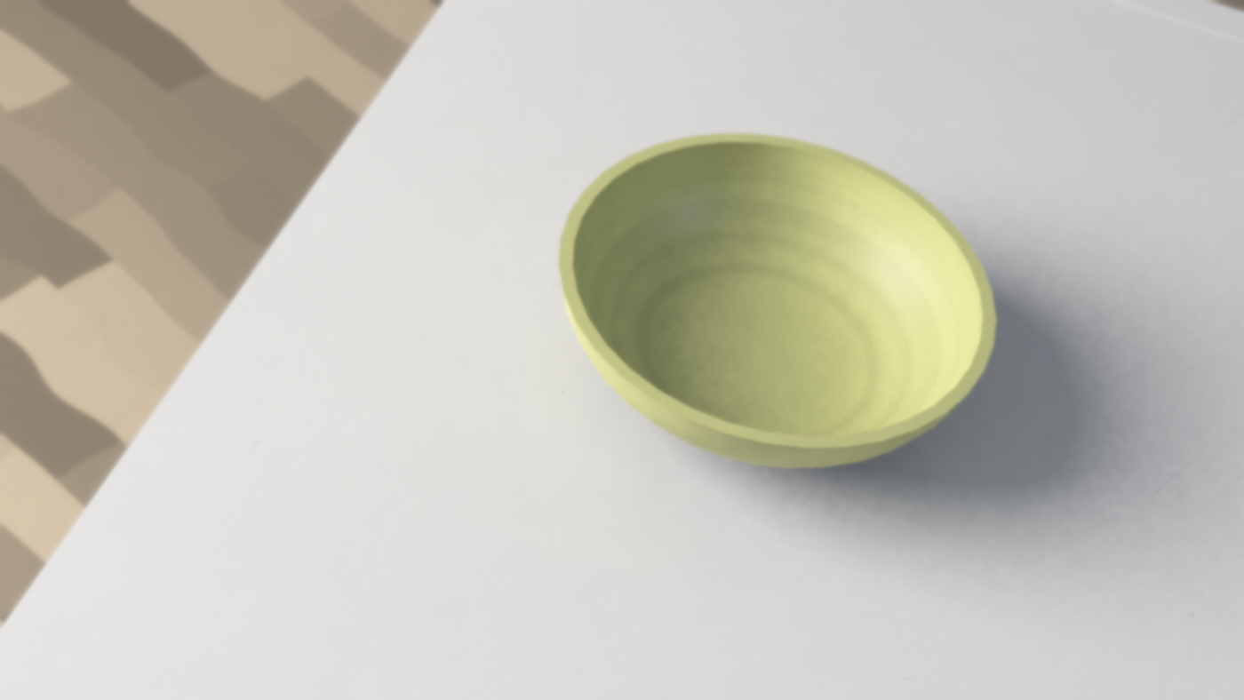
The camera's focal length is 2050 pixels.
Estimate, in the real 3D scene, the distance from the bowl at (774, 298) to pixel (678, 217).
Roughly 2.9 centimeters in a straight line.
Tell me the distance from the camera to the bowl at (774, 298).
The bowl at (774, 298) sits about 46.8 centimeters away.
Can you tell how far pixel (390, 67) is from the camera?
Somewhere near 130.8 centimeters.
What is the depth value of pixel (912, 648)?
I'd estimate 41.0 centimeters.
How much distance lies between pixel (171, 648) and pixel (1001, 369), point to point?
Close to 19.8 centimeters.
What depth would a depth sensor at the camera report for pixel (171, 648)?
I'd say 38.5 centimeters.
